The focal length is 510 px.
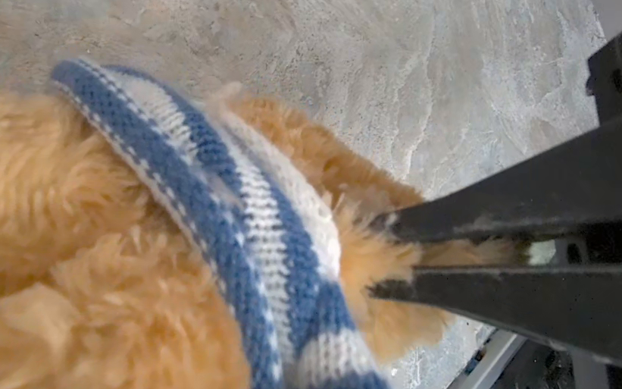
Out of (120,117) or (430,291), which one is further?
(430,291)

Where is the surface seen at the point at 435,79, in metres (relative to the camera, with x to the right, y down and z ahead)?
(0.089, -0.082, 0.411)

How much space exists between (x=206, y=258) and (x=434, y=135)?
1.084 ft

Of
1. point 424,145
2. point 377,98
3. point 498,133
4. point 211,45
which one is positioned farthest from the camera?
point 498,133

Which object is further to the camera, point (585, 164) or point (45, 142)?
point (585, 164)

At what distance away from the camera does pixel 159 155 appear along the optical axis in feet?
0.312

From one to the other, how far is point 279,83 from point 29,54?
146 millimetres

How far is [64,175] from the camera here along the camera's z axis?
0.091 m

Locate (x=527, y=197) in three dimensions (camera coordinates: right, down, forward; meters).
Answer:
(0.046, 0.000, 0.125)

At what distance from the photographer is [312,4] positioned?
340 mm

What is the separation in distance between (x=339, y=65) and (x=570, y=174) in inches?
9.39

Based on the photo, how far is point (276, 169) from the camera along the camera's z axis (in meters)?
0.119

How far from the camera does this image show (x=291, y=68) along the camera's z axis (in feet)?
1.047

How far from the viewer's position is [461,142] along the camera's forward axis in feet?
1.371

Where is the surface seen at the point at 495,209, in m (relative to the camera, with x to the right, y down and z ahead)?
(0.040, 0.003, 0.126)

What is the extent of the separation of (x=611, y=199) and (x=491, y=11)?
0.394m

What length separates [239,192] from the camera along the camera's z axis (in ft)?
0.328

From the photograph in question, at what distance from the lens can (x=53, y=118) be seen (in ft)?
0.318

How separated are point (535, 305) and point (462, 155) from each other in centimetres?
30.4

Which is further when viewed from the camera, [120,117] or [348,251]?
[348,251]

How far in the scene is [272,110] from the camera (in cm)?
15.1

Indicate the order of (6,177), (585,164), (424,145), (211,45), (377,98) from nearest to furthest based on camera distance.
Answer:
1. (6,177)
2. (585,164)
3. (211,45)
4. (377,98)
5. (424,145)

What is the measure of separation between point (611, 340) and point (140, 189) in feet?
0.327
